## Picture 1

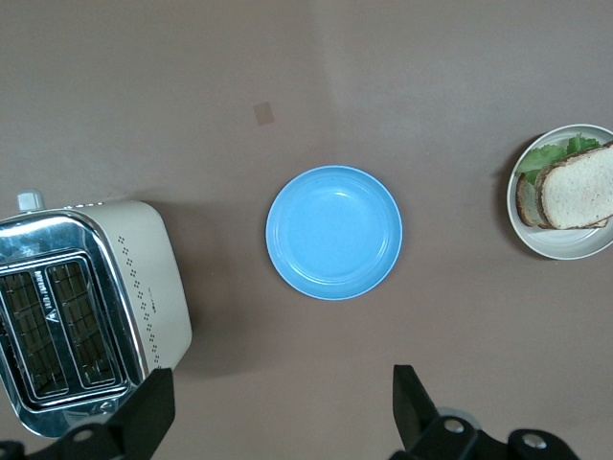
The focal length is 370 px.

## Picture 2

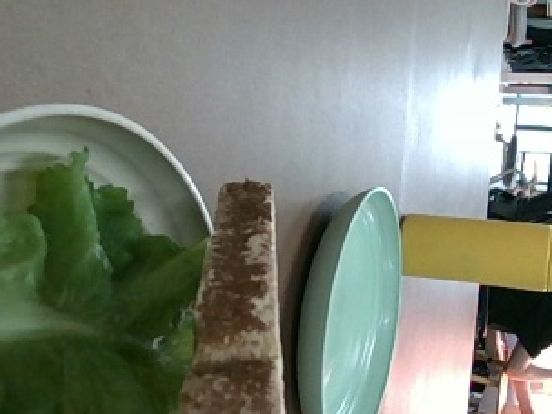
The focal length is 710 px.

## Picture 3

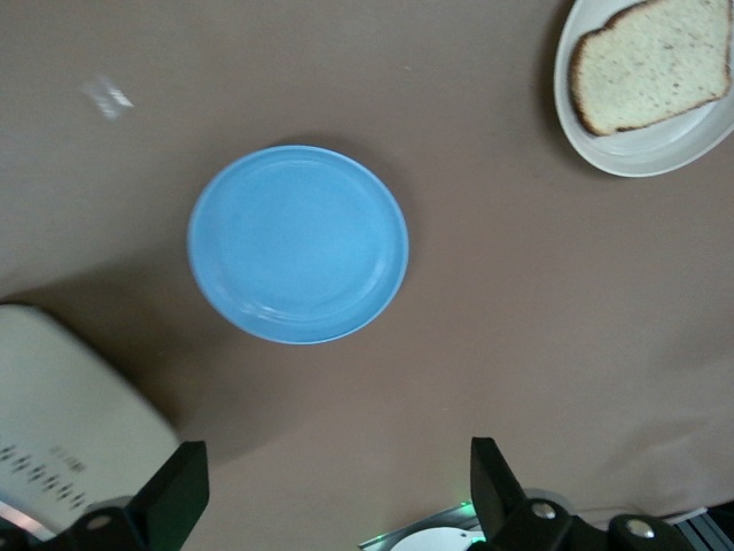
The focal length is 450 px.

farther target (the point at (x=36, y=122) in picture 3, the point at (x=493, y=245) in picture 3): The point at (x=493, y=245) in picture 3.
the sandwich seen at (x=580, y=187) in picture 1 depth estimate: 20.3 inches.
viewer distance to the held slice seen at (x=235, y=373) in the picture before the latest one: 5.3 inches.
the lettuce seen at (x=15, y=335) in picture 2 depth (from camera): 7.1 inches.
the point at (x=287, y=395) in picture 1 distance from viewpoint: 23.7 inches.
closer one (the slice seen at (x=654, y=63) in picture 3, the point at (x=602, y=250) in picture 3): The slice seen at (x=654, y=63) in picture 3.
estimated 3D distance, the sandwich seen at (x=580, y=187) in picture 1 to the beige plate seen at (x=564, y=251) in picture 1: 4.1 inches.
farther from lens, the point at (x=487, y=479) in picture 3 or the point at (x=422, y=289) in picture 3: The point at (x=422, y=289) in picture 3.
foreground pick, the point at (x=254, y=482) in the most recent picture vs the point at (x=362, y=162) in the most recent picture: The point at (x=362, y=162) in the most recent picture.
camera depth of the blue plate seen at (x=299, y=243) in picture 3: 16.7 inches.
